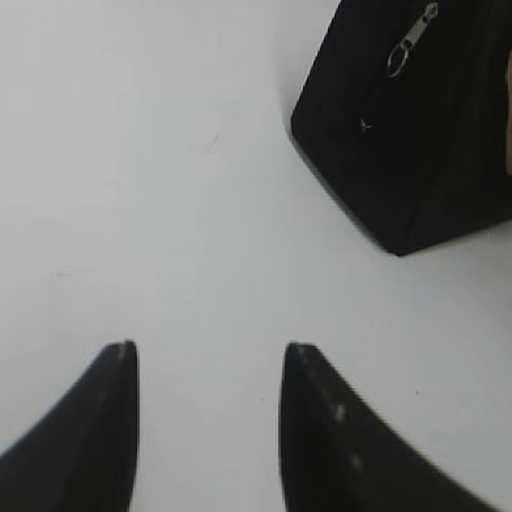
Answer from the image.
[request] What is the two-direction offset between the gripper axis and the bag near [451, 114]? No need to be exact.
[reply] 12 cm to the right, 1 cm up
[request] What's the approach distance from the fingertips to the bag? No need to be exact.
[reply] 20 cm
